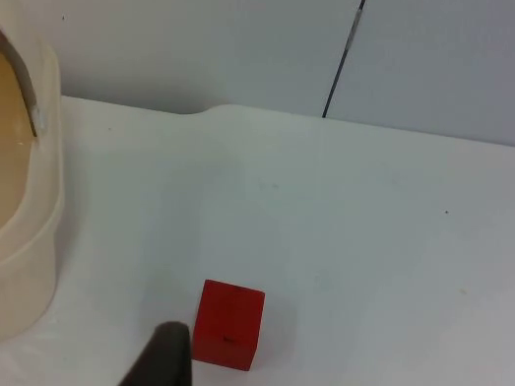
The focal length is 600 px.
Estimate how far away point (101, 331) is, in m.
0.503
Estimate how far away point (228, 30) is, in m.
0.606
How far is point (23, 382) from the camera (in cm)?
47.0
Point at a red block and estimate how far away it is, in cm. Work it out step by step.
Position in the image: (228, 324)
Edges: (219, 364), (236, 285)
Size in pixels = √((236 − 219)² + (364 − 285)²) = 81 px
Real size ≈ 6.6 cm
Distance from the camera = focal length × real size / size in pixels = 600 × 6.6 / 81 = 48.9 cm
